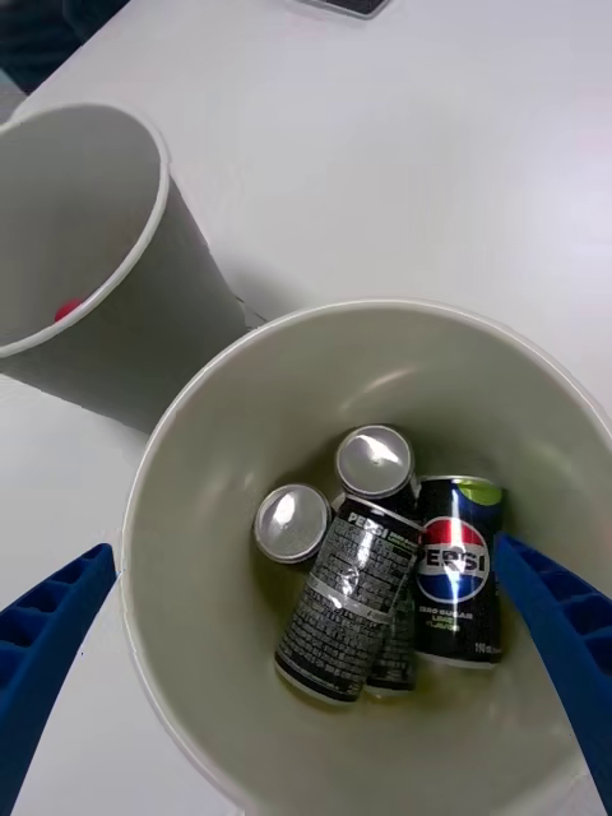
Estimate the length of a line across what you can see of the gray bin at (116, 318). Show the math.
True size ≈ 23.9 cm
Edge pixels: (124, 112), (124, 423)
Apparent size = 423 - 112 = 311 px
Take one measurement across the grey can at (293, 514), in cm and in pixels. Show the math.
True size ≈ 5.2 cm
Edge pixels: (275, 561), (306, 485)
Apparent size = √((306 - 275)² + (561 - 485)²) = 82 px
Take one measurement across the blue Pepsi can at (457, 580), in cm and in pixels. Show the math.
True size ≈ 10.2 cm
Edge pixels: (457, 662), (459, 476)
Apparent size = √((459 - 457)² + (662 - 476)²) = 186 px
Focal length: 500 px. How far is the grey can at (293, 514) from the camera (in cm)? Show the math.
Depth = focal length × true size / apparent size = 500 × 5.2 / 82 = 31.7 cm
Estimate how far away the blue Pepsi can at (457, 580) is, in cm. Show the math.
Depth = focal length × true size / apparent size = 500 × 10.2 / 186 = 27.4 cm
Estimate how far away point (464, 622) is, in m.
0.27
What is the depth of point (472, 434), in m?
0.29
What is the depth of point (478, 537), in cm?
28.6
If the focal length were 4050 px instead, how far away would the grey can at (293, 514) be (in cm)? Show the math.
Depth = focal length × true size / apparent size = 4050 × 5.2 / 82 = 256.8 cm
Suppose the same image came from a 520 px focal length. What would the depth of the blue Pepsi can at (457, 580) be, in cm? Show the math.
Depth = focal length × true size / apparent size = 520 × 10.2 / 186 = 28.5 cm
